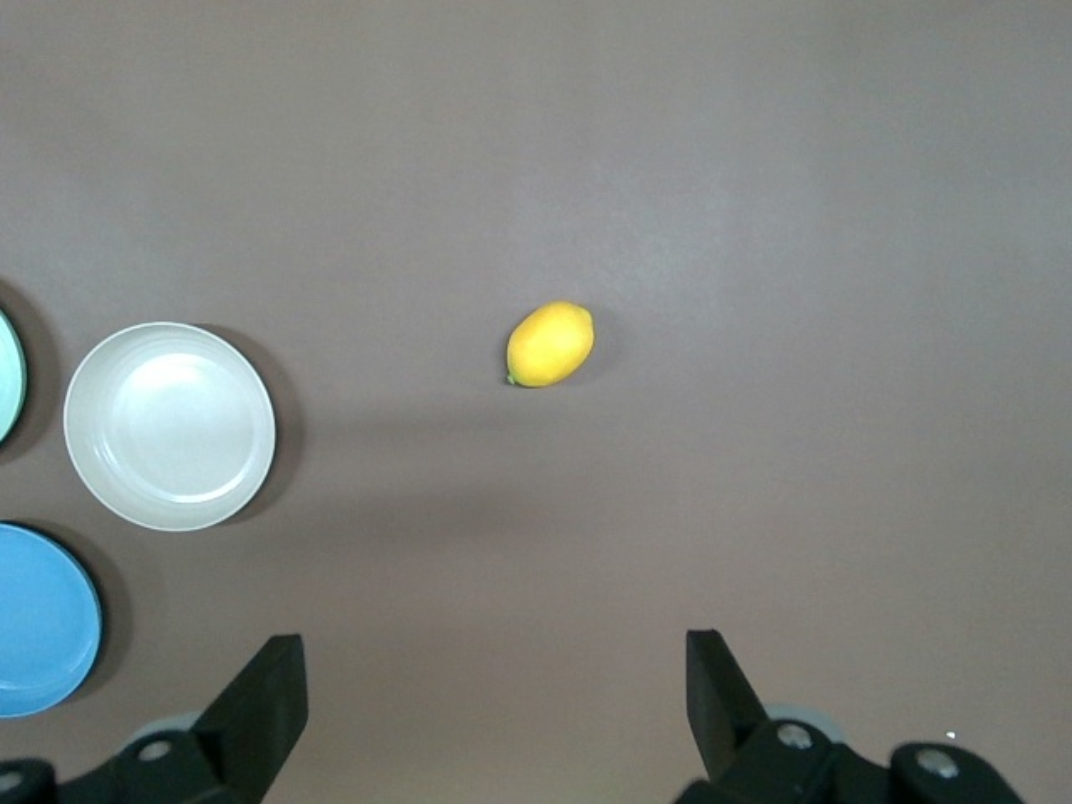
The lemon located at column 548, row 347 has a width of 75 millimeters.
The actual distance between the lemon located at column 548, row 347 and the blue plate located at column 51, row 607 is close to 553 millimeters.
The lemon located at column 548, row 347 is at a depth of 554 millimeters.
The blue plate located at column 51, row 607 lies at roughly 631 millimeters from the camera.
